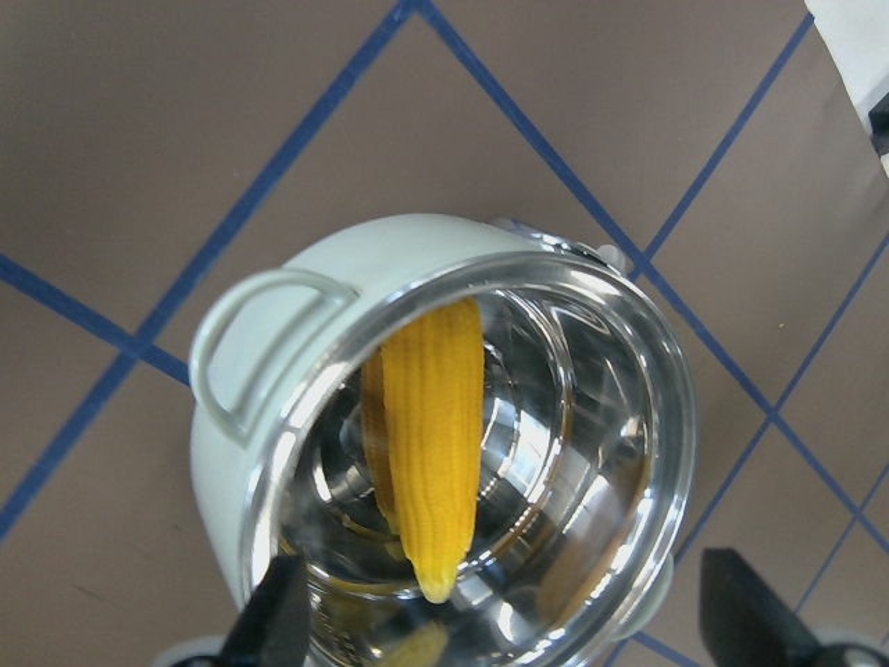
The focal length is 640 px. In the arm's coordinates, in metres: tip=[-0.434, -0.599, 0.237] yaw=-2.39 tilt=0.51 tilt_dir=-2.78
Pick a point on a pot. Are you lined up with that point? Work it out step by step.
Pot: at (591, 424)
Spot straight below the gripper: (277, 332)
Offset right in the image: about 0.160 m
Offset up in the image: about -0.058 m
Image right, in the arm's axes = (cos(yaw), sin(yaw)) = (cos(-2.39), sin(-2.39)) = (-0.731, -0.683)
Image up, in the arm's axes = (-sin(yaw), cos(yaw)) = (0.683, -0.731)
Move = offset right * image right + offset up * image up = 0.160 * (-0.731, -0.683) + (-0.058) * (0.683, -0.731) = (-0.157, -0.067) m
New position = tip + move = (-0.434, -0.599) + (-0.157, -0.067) = (-0.591, -0.666) m
Distance to move = sqrt((-0.157)^2 + (-0.067)^2) = 0.171 m
Lined up (within 0.02 m)? 0.171 >= 0.02, so no
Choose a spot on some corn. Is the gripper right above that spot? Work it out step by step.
Corn: at (434, 357)
Spot straight below the gripper: (277, 332)
Offset right in the image: about 0.053 m
Offset up in the image: about 0.004 m
Image right, in the arm's axes = (cos(yaw), sin(yaw)) = (cos(-2.39), sin(-2.39)) = (-0.731, -0.683)
Image up, in the arm's axes = (-sin(yaw), cos(yaw)) = (0.683, -0.731)
Move = offset right * image right + offset up * image up = 0.053 * (-0.731, -0.683) + 0.004 * (0.683, -0.731) = (-0.036, -0.039) m
New position = tip + move = (-0.434, -0.599) + (-0.036, -0.039) = (-0.470, -0.638) m
Distance to move = sqrt((-0.036)^2 + (-0.039)^2) = 0.053 m
Lined up (within 0.02 m)? 0.053 >= 0.02, so no
